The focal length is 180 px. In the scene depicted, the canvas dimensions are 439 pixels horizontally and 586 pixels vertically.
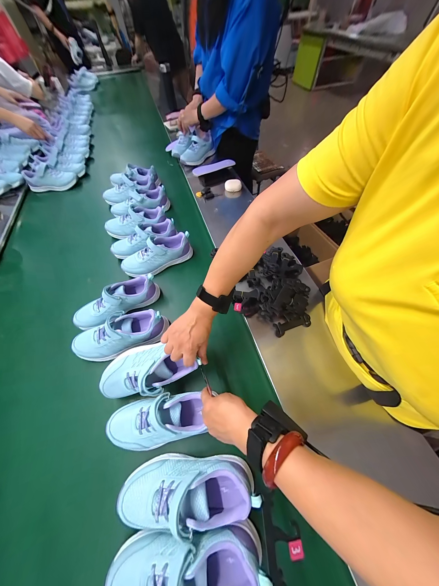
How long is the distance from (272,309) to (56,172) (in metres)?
1.276

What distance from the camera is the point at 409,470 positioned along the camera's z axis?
35.6 cm

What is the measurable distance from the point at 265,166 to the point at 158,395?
1.448m

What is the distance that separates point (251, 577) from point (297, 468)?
0.212 metres

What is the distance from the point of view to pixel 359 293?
0.206 metres

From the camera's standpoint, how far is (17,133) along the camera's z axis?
1.150m

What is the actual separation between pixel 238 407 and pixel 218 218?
25.79 inches

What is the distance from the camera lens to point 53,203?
981 millimetres

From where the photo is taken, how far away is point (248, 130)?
0.914 metres

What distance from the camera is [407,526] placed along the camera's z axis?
14.9cm

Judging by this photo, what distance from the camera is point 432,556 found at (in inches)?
5.24

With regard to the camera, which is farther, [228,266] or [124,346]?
[124,346]

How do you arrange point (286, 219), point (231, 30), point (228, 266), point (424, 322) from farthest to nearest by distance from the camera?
point (231, 30)
point (228, 266)
point (286, 219)
point (424, 322)

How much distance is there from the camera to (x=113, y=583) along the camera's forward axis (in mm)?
273

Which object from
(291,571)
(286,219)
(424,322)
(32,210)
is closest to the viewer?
(424,322)

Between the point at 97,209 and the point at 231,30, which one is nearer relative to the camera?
the point at 231,30

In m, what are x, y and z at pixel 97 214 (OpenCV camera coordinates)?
(-0.672, -0.433, 1.019)

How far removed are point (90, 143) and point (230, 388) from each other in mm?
1753

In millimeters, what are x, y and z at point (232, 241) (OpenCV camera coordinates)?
(22, -84, 304)

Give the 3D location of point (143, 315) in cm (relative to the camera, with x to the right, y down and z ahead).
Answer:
(-20.6, 6.0, 50.2)

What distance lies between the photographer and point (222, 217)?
2.414 ft

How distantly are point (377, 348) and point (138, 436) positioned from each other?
42.8 centimetres

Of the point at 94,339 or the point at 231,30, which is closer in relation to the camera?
the point at 94,339
